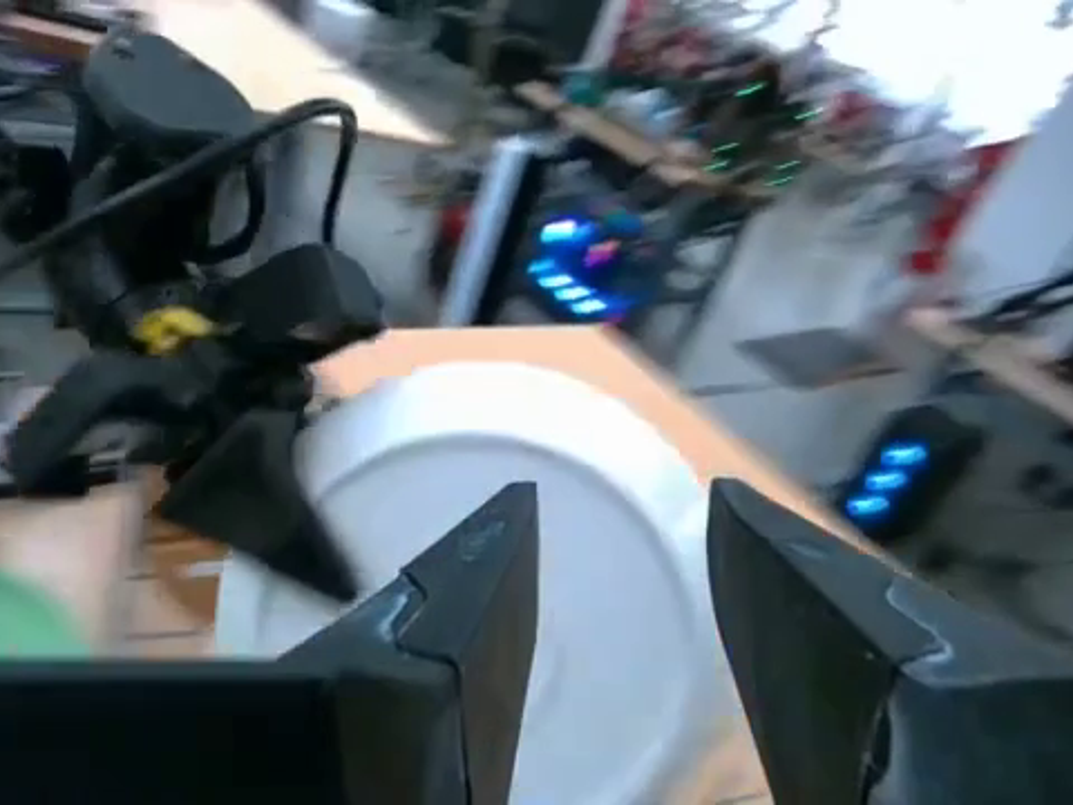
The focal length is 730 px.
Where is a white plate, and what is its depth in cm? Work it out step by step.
Pixel: (611, 667)
Endpoints: (417, 375), (692, 763)
Apparent span = sqrt((692 - 417)^2 + (763 - 375)^2) = 476 px
Actual span ≈ 20.5 cm
Depth = focal length * actual span / apparent span = 730 * 20.5 / 476 = 31.4 cm
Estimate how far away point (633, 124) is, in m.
3.17
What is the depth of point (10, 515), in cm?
70.6
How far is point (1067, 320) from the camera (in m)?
2.72
